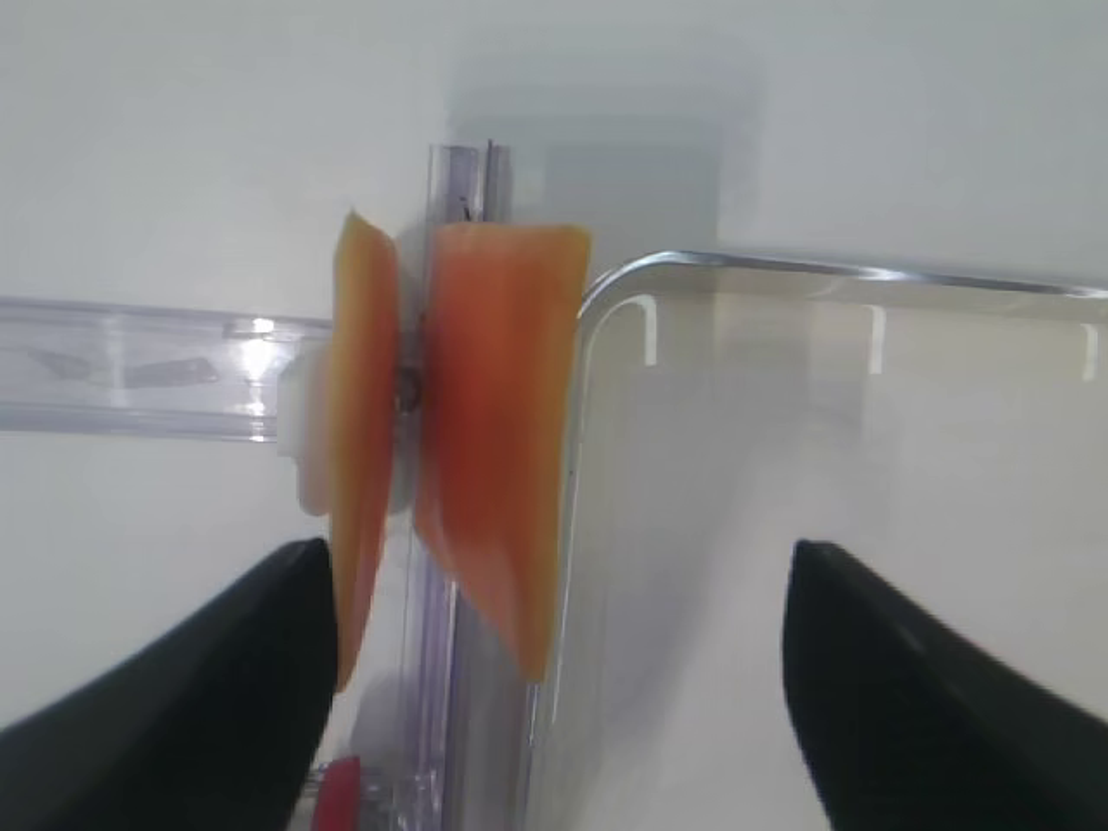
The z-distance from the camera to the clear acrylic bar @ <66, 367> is 23.0cm.
